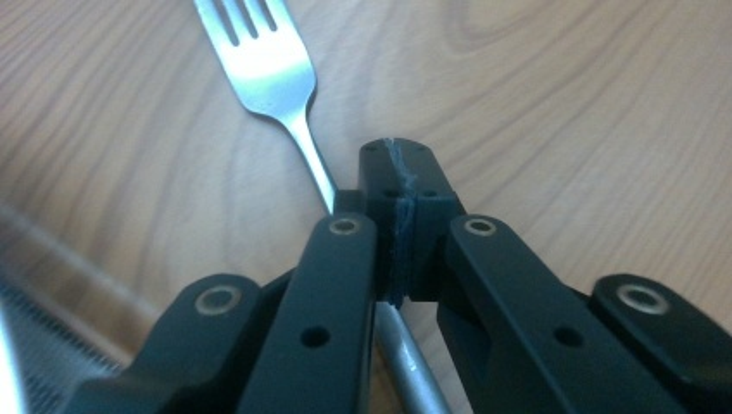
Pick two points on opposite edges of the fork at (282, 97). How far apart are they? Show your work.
True size ~ 2.1 cm
Endpoints: (252, 111), (316, 82)
Size in pixels = sqrt((316 - 252)**2 + (111 - 82)**2) = 70 px
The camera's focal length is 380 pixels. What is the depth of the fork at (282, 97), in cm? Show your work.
Depth = focal length * true size / size in pixels = 380 * 2.1 / 70 = 11.4 cm
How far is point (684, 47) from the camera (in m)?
0.127
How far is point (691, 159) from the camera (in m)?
0.124
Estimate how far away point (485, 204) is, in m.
0.115
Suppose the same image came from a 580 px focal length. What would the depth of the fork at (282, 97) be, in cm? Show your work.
Depth = focal length * true size / size in pixels = 580 * 2.1 / 70 = 17.4 cm
